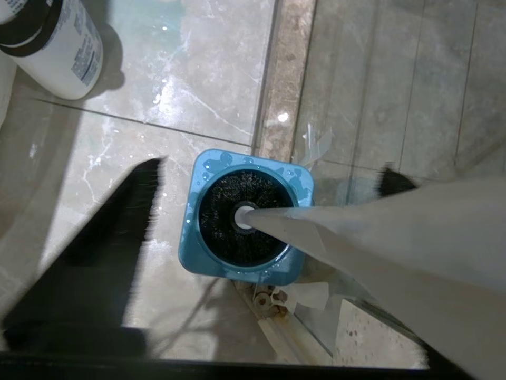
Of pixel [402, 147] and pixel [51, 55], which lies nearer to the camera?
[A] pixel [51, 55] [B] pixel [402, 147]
[A] pixel [51, 55]
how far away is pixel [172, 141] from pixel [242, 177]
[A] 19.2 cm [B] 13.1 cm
[A] 19.2 cm
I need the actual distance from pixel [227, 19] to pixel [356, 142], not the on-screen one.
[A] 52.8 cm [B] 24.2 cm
[B] 24.2 cm
